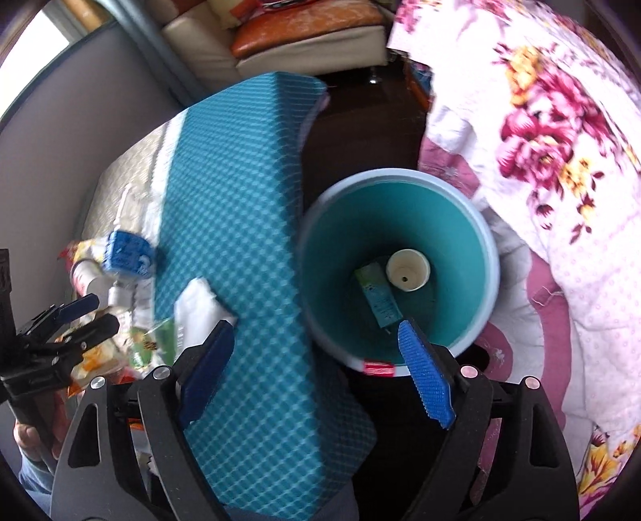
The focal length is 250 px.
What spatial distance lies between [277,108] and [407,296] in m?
0.391

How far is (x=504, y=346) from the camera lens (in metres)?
0.331

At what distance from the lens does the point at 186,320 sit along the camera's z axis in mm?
220

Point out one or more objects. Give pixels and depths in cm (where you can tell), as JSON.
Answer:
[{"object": "teal trash bin", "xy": [486, 289], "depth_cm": 21.6}, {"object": "sofa", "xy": [304, 36]}, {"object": "paper cup", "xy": [408, 269], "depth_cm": 40.6}, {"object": "blue milk carton", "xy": [379, 296], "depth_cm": 45.1}, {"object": "floral bedspread", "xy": [561, 140]}]

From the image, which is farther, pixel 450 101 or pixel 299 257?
pixel 450 101

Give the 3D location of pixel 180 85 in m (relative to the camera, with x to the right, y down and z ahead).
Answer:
(-0.603, -0.764, 0.766)

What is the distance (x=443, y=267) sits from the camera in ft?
1.204

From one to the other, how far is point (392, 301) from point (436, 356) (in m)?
0.378

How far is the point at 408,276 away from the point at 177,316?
357mm

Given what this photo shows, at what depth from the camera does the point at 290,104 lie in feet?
1.174

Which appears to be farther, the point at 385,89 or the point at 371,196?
the point at 385,89

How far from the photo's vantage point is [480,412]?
49mm

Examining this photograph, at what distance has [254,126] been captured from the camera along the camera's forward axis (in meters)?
0.296

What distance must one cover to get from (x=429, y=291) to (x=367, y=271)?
0.129 meters

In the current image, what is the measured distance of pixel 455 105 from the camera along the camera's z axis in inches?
11.64

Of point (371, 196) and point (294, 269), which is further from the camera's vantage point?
point (371, 196)

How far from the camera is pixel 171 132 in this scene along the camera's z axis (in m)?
0.368

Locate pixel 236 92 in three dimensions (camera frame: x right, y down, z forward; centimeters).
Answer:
(-14.4, -29.8, 35.2)
